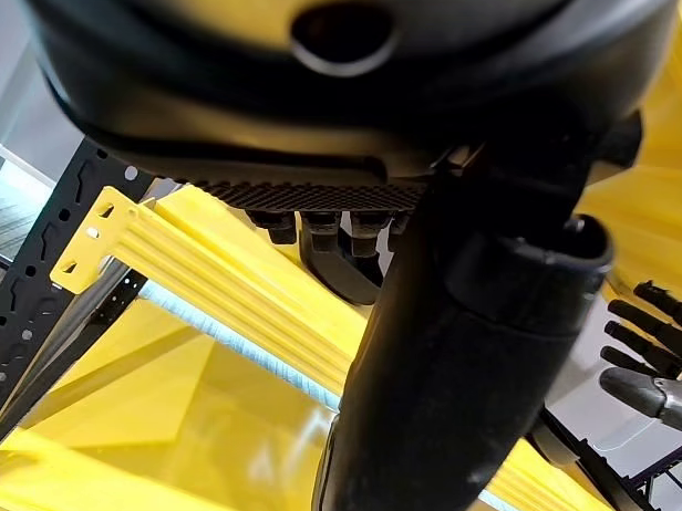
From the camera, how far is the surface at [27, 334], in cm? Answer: About 30.4 centimeters from the camera.
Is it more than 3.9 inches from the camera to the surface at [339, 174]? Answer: No
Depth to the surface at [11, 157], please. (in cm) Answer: Close to 100.6 centimeters.
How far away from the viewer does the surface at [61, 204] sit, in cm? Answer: The depth is 27.0 centimeters.
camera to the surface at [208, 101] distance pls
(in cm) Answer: It's roughly 5.1 centimeters from the lens.
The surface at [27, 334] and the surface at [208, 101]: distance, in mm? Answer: Around 376 millimeters, point to point.
